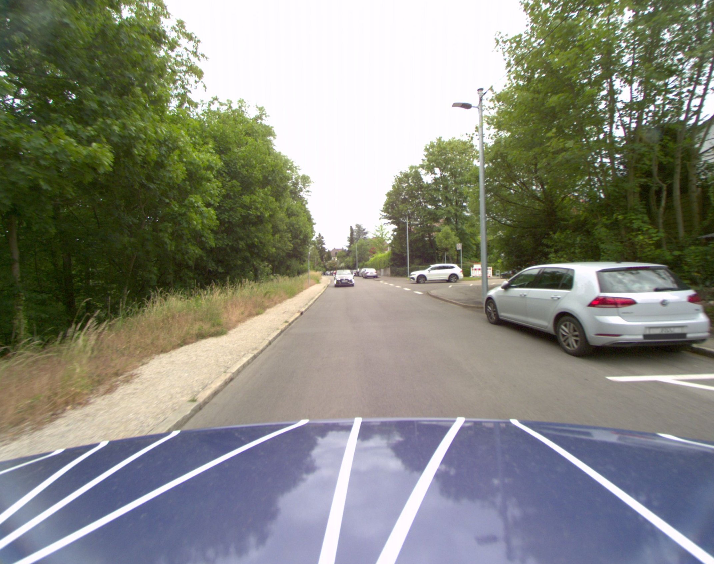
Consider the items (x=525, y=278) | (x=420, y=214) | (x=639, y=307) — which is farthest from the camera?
(x=420, y=214)

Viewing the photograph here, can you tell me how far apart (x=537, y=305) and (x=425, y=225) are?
33983 millimetres

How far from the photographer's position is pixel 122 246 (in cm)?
908

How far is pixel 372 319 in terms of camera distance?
9.58 m

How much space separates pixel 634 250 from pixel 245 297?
38.5ft

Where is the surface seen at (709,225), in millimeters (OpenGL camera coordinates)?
(8131, 1295, -6880)

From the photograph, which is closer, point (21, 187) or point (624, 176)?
point (21, 187)

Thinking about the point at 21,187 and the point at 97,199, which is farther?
the point at 97,199

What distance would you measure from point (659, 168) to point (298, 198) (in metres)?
39.5

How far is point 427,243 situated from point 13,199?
38.9 meters

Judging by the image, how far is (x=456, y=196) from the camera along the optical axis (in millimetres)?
40787

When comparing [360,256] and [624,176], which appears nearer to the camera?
[624,176]

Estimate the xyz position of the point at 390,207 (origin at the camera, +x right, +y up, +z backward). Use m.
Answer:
(4.53, 10.09, -40.57)

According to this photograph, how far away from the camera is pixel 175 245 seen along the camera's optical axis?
1064cm

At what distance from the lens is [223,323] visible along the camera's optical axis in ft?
26.2

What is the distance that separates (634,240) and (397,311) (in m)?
6.86

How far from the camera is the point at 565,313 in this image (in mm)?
4821

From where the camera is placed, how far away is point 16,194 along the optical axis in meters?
4.36

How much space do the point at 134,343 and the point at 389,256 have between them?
4076cm

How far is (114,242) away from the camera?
853 centimetres

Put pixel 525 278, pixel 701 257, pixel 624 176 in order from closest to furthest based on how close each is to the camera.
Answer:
pixel 525 278
pixel 701 257
pixel 624 176

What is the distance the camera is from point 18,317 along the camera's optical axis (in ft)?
29.1

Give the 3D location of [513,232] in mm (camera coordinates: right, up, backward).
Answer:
(7882, 2502, -15064)
